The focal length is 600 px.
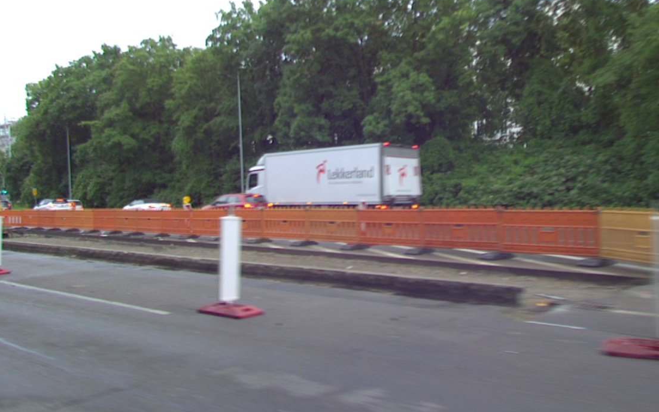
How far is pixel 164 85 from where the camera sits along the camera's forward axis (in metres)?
56.7

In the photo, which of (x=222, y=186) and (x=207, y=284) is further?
(x=222, y=186)

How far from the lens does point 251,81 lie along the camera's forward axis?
4382 cm

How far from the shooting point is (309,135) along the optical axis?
3535 centimetres

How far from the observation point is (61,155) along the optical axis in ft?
235

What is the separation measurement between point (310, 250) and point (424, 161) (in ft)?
38.3

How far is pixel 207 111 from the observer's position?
159 ft

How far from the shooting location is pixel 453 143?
1312 inches

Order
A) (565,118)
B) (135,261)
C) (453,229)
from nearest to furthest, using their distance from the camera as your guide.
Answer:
(453,229) → (135,261) → (565,118)

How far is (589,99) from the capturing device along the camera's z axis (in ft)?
106

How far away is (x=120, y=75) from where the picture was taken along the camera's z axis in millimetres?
53793

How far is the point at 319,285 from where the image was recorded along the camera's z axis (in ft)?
36.4

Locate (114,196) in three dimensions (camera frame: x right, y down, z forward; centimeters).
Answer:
(-2180, -92, 6104)

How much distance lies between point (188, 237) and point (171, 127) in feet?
109

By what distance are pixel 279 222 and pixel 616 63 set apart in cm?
1433

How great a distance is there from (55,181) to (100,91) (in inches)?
740

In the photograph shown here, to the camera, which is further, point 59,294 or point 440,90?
point 440,90

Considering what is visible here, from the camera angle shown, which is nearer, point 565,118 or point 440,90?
point 565,118

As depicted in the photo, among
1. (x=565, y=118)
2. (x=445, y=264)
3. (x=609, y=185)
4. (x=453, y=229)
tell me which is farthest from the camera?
(x=565, y=118)

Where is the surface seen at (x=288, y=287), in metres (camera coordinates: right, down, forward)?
(-0.75, 1.44, 10.97)

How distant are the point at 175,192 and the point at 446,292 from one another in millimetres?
44128

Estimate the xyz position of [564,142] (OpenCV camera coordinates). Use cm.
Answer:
(1138, -301, 2858)

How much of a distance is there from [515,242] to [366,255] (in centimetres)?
361
